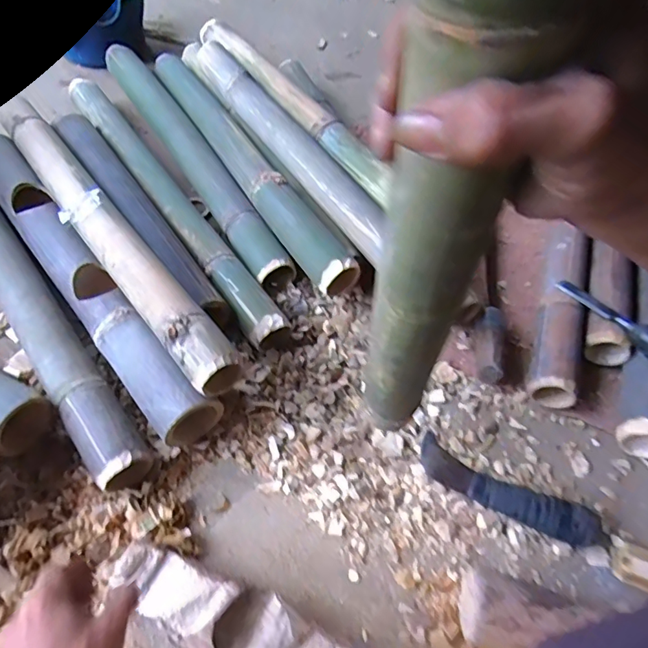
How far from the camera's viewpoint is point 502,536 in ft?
1.747

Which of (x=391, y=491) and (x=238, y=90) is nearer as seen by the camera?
(x=391, y=491)

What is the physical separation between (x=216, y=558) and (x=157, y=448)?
0.450 feet

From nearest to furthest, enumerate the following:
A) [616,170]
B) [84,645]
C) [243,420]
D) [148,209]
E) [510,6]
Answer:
[510,6]
[616,170]
[84,645]
[243,420]
[148,209]

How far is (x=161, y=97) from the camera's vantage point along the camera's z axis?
2.763 feet

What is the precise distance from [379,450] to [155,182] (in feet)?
1.659

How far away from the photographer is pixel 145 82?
0.869 metres

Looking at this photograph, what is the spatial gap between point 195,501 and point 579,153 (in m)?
0.508

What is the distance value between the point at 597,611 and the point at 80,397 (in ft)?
1.863

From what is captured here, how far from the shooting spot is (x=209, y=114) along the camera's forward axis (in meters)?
0.819

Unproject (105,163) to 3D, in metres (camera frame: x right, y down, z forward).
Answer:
(-0.324, -0.237, 0.720)

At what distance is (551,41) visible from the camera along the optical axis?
0.135m

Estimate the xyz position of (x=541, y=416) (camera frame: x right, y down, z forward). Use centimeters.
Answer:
(27.9, 12.0, 62.2)

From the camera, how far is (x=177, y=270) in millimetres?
602

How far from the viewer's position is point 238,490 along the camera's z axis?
54.0 centimetres

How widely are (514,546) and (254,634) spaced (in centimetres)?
29.6

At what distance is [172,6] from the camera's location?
1.152 m

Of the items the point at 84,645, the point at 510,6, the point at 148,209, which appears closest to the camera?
the point at 510,6

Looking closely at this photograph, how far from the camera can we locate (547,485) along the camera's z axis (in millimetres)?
571

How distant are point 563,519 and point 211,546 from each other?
37.9 cm

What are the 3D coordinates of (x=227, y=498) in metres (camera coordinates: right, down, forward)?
(-0.110, 0.199, 0.534)

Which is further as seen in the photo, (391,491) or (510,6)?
(391,491)

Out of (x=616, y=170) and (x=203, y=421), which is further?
(x=203, y=421)
